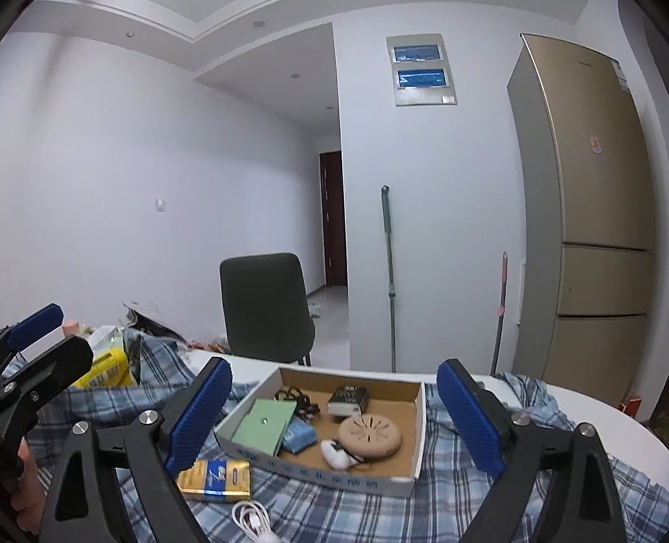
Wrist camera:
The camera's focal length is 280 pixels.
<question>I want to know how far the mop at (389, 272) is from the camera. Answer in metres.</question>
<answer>Measured from the camera, the mop at (389, 272) is 1.4 metres away.</answer>
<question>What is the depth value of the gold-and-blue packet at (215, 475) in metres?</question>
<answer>The camera sees the gold-and-blue packet at (215, 475) at a depth of 0.2 metres.</answer>
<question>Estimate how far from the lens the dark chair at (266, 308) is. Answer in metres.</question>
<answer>The estimated depth of the dark chair at (266, 308) from the camera is 1.1 metres.</answer>
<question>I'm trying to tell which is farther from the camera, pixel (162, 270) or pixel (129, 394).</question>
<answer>Out of pixel (162, 270) and pixel (129, 394), the one further from the camera is pixel (162, 270).</answer>
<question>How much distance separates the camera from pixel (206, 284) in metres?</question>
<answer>Pixel (206, 284) lies at roughly 2.1 metres from the camera.</answer>
